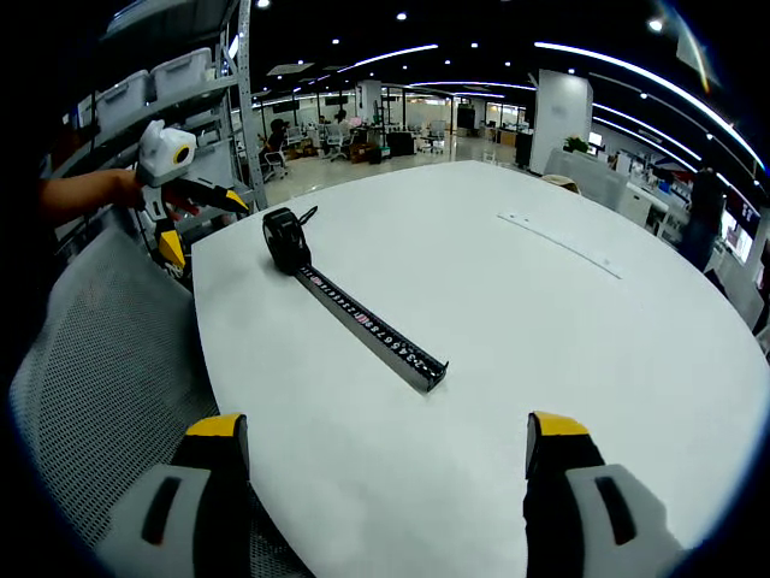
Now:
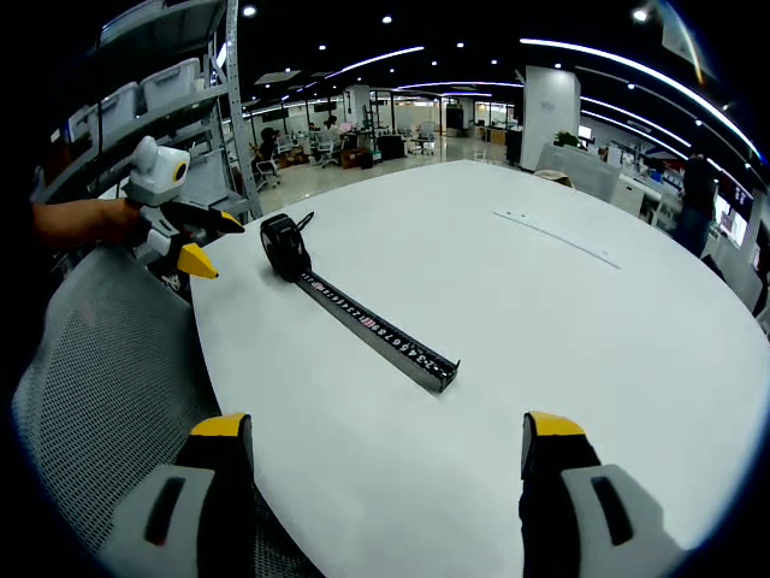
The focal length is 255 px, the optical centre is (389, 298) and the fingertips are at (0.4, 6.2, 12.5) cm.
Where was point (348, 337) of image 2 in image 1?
[343, 334]
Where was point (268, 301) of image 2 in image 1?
[268, 294]
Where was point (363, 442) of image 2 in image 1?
[352, 439]
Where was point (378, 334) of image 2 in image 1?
[371, 331]
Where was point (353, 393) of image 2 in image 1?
[344, 389]
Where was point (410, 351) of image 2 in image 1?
[401, 349]
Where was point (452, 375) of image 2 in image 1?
[441, 375]
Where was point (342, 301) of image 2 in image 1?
[338, 297]
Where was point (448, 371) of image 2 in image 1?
[436, 371]
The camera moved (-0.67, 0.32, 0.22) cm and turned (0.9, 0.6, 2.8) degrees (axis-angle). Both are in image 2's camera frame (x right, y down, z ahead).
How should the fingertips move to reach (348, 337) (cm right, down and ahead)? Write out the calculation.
Same point in image 1: (343, 334)
Lens distortion: small
Corrected for the turn = (343, 334) rotated by (-0.9, -0.6, -2.8) degrees = (342, 340)
Parallax in x = 342 - 348 = -6 px, too small to triangulate
Estimated depth ≈ 26.1 cm
Right of the camera = (x - centre x) · depth / focal length = (348 - 389) · 26.1 / 255 = -4.2 cm
Down from the camera = (y - centre y) · depth / focal length = (337 - 298) · 26.1 / 255 = 4.0 cm
From the fingertips = (right, down, depth) - fingertips = (-4.2, 4.0, 26.1) - (0.4, 6.2, 12.5) = (-4.6, -2.2, 13.6) cm
If I closed now, would that point be between the fingertips? no
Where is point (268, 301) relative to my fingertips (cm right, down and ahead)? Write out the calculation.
Same point in image 1: (268, 294)
Lens distortion: small
Corrected for the turn = (268, 294) rotated by (-0.9, -0.6, -2.8) degrees = (265, 304)
Parallax in x = 265 - 268 = -3 px, too small to triangulate
Estimated depth ≈ 31.4 cm
Right of the camera ≈ -16.1 cm
Down from the camera ≈ 0.4 cm
From the fingertips = (right, down, depth) - fingertips = (-16.1, 0.4, 31.4) - (0.4, 6.2, 12.5) = (-16.5, -5.8, 18.9) cm
If I closed now, would that point be between the fingertips? no
